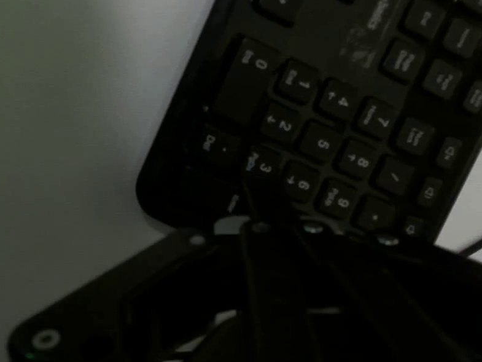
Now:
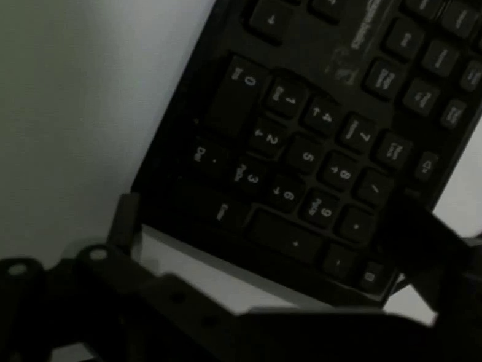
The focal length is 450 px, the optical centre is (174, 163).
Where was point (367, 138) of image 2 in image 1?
[385, 124]
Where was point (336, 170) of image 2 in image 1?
[354, 158]
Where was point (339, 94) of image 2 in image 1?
[355, 78]
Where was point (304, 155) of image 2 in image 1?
[319, 143]
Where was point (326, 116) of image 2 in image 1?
[343, 100]
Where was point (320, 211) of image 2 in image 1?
[337, 201]
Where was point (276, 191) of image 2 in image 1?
[290, 180]
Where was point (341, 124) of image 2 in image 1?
[358, 109]
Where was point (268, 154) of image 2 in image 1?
[281, 142]
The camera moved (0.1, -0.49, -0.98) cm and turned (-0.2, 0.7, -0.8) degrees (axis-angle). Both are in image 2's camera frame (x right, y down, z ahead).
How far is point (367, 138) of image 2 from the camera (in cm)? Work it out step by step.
Same point in image 1: (385, 124)
Lens distortion: small
With the camera's turn undone = (385, 124) rotated by (0.2, -0.7, 0.8) degrees = (379, 126)
Shift in x = 379 - 367 = 12 px
Pixels from centre = 379 - 174 = 205 px
Depth = (focal length * move right - pixels from centre * move ahead) / shift = (450 * 0.1 - 205 * (-0.98)) / 12 = (45 - (-200.9)) / 12 = 245.9 / 12 = 20.5 cm
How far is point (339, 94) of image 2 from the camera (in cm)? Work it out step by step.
Same point in image 1: (355, 78)
Lens distortion: small
With the camera's turn undone = (355, 78) rotated by (0.2, -0.7, 0.8) degrees = (350, 79)
Shift in y = 79 - 94 = -15 px
Pixels from centre = 79 - 163 = -84 px
Depth = (focal length * move down - pixels from centre * move ahead) / shift = (450 * (-0.49) - (-84) * (-0.98)) / (-15) = (-220.5 - 82.32) / (-15) = -302.82 / (-15) = 20.2 cm
